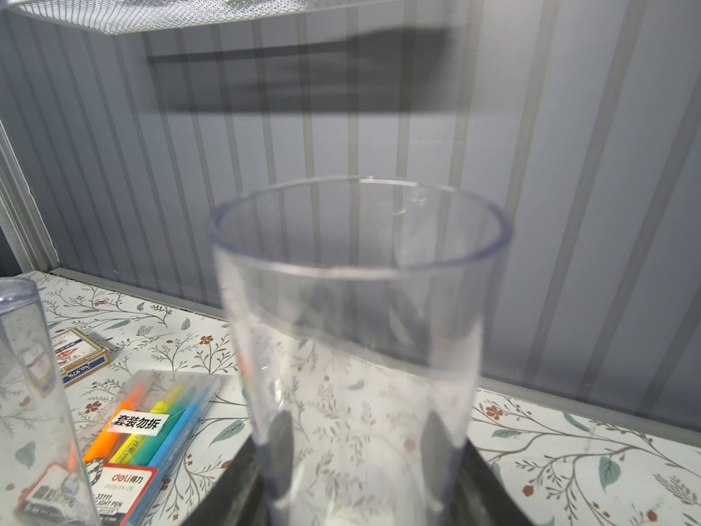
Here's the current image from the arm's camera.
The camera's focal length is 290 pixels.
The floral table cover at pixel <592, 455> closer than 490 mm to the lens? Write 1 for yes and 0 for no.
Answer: 1
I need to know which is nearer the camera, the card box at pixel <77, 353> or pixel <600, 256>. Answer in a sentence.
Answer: In the comparison between the card box at pixel <77, 353> and pixel <600, 256>, the closer to the camera is pixel <600, 256>.
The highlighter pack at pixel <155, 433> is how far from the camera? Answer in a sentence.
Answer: The distance between the camera and the highlighter pack at pixel <155, 433> comes out to 278 mm.
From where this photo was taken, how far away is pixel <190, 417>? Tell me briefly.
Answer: The scene depth at pixel <190, 417> is 297 mm.
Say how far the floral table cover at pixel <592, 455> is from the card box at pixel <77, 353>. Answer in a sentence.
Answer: The real-world distance between the floral table cover at pixel <592, 455> and the card box at pixel <77, 353> is approximately 566 mm.
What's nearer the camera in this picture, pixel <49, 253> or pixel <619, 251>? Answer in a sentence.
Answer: Comparing how far pixel <49, 253> and pixel <619, 251> are from the camera, the nearer is pixel <619, 251>.
